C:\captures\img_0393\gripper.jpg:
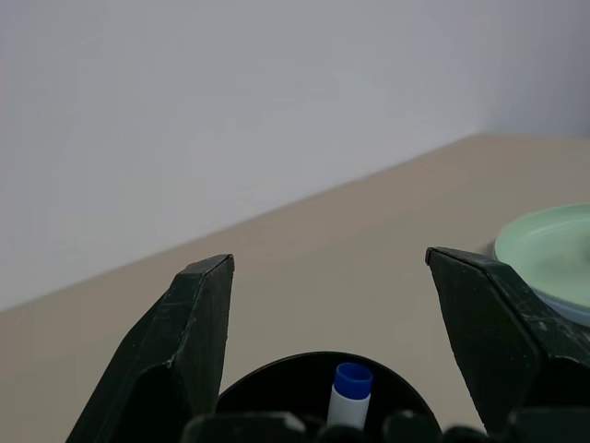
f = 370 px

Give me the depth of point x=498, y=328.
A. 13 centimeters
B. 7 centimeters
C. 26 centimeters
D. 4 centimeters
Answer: B
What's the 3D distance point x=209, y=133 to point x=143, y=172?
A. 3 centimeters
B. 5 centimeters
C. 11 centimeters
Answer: C
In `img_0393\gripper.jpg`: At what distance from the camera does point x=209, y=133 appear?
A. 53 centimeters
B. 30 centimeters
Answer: A
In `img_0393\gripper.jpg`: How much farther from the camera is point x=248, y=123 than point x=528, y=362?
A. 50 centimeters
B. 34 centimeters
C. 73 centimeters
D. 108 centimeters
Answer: A
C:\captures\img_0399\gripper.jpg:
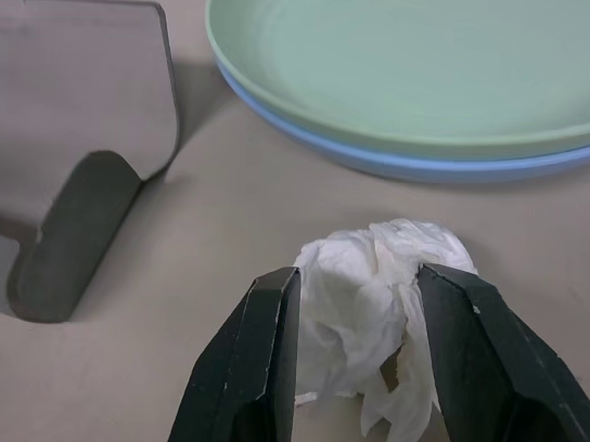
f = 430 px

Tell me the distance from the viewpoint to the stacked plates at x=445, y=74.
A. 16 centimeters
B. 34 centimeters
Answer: A
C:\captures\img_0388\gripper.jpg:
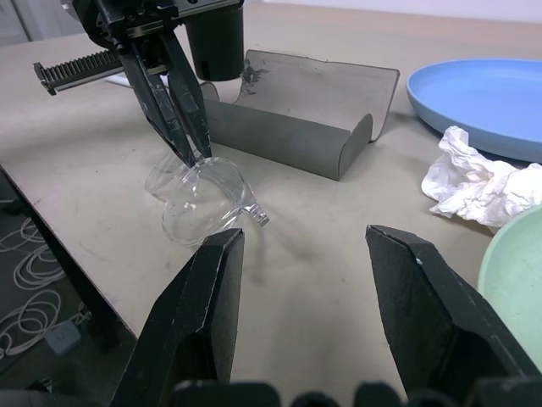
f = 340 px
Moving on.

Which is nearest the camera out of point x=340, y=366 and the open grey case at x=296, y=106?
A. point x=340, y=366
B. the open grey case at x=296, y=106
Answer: A
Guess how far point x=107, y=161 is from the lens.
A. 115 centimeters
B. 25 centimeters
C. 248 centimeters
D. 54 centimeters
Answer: B
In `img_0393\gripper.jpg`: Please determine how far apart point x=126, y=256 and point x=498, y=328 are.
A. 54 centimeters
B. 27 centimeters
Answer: A
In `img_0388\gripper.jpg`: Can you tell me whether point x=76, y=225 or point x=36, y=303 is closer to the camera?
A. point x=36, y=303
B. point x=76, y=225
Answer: B
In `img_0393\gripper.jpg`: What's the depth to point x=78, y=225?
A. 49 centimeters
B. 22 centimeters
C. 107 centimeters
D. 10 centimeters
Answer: A
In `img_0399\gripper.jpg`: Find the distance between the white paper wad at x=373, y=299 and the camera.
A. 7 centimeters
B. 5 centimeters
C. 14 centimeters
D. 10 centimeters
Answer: D
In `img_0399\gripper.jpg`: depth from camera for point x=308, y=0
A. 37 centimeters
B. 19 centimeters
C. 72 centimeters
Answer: B
